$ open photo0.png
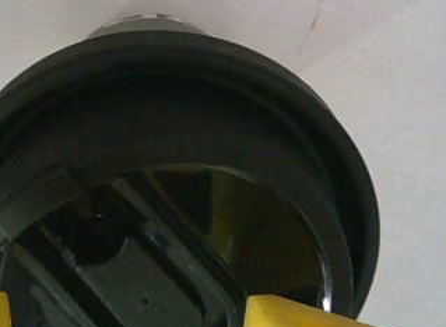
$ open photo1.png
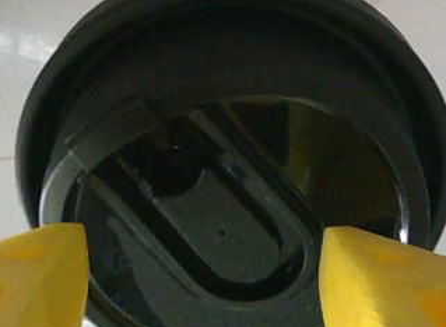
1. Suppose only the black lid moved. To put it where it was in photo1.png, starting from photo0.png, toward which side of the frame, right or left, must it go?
right
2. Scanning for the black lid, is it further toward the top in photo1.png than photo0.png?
yes
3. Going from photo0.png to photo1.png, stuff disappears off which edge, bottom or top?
top
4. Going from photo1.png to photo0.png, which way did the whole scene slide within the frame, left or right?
left
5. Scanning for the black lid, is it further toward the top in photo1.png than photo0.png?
yes
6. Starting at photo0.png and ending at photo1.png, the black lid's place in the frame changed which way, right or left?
right
